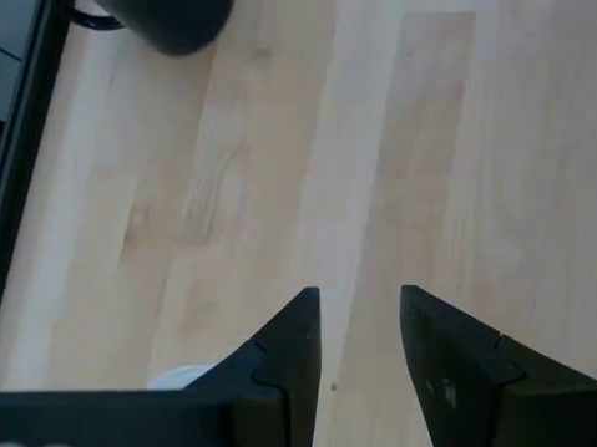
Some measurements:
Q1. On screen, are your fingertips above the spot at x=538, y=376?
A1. Yes.

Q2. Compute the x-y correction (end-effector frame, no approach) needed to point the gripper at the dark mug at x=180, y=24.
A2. Left 112 millimeters, up 95 millimeters.

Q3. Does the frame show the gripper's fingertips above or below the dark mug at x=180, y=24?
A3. Below.

